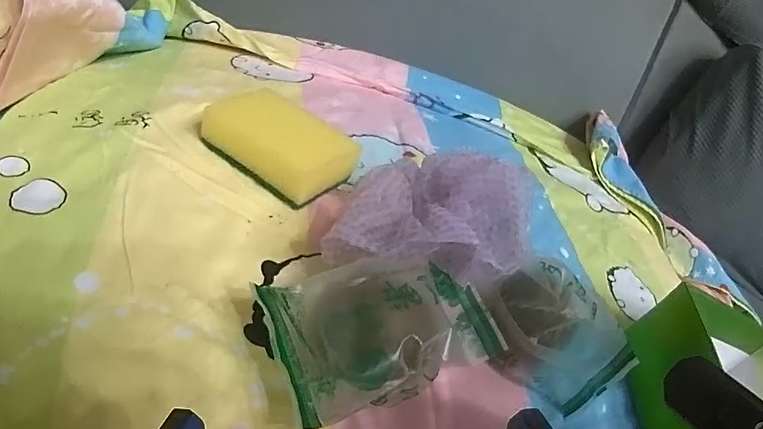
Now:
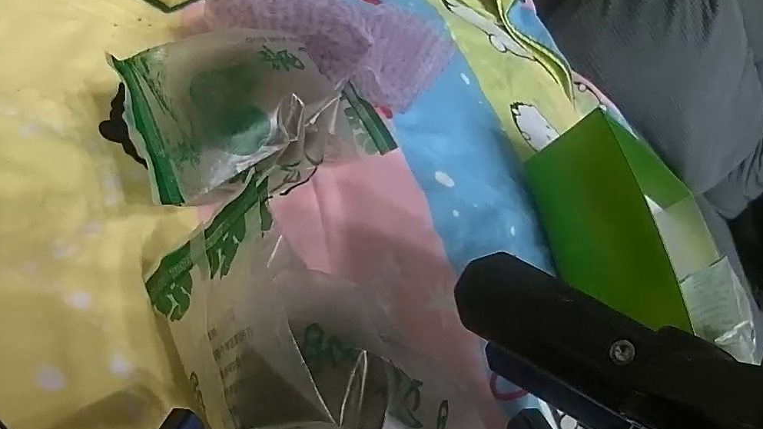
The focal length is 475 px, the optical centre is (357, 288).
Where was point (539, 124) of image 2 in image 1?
[634, 288]
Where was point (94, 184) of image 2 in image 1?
[242, 388]
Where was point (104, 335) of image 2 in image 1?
out of view
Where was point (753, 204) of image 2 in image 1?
out of view
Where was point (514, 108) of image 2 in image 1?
[610, 275]
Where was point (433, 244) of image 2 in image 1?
out of view
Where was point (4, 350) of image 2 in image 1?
out of view
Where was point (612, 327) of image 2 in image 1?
moved
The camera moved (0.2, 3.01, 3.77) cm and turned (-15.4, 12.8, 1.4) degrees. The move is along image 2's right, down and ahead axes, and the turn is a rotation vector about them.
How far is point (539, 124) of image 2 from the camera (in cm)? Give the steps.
In image 1: (634, 288)
Lens distortion: too large to triangulate
Depth: about 37.8 cm
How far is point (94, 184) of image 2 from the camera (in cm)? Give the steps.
In image 1: (242, 388)
Lens distortion: too large to triangulate
Depth: about 15.0 cm
